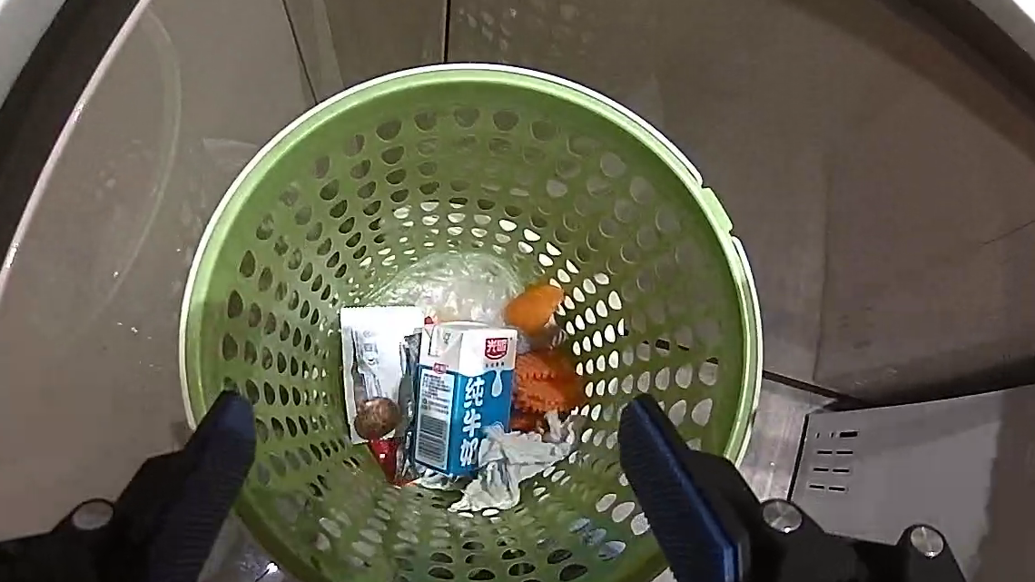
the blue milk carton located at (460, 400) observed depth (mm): 388
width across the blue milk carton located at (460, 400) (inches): 2.7
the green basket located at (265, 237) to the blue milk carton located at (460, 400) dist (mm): 188
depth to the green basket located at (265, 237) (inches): 10.9
